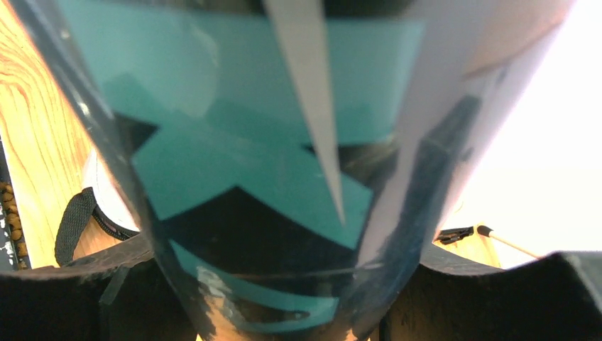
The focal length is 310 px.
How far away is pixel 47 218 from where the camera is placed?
22.1 centimetres

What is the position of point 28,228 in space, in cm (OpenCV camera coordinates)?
(-19.1, 4.2, 21.3)

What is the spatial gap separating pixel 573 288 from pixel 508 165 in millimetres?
706

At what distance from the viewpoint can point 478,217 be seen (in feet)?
1.910

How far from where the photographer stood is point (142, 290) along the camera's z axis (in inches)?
2.95

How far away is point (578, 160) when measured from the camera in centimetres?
53.5

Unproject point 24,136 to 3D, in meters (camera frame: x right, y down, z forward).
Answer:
(-0.206, -0.024, 0.227)

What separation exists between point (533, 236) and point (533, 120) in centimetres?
23.3

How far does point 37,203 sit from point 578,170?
0.759 m

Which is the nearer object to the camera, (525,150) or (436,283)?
(436,283)

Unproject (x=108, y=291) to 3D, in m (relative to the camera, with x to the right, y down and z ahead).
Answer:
(-0.039, 0.025, 0.062)

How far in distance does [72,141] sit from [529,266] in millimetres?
297

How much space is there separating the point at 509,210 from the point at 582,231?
11.5 centimetres

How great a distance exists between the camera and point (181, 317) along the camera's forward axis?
9.7cm

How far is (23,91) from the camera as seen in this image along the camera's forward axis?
0.235 m

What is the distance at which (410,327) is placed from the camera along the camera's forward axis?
70 mm

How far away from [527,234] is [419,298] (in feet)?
2.337

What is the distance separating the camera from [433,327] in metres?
0.062

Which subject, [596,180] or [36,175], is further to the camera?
[596,180]

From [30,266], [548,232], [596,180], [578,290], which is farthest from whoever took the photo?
[548,232]

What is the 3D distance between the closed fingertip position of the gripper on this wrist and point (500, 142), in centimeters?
63.4

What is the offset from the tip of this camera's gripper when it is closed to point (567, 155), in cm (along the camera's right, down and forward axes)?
(49.3, -4.2, 39.5)

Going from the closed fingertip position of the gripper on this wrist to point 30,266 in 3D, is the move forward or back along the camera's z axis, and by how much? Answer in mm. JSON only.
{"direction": "forward", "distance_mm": 60}

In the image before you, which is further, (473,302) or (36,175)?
(36,175)

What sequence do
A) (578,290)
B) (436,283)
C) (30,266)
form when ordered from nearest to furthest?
1. (578,290)
2. (436,283)
3. (30,266)

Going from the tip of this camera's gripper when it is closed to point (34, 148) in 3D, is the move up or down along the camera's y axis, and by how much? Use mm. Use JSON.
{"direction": "up", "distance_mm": 33}

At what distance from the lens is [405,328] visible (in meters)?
0.073
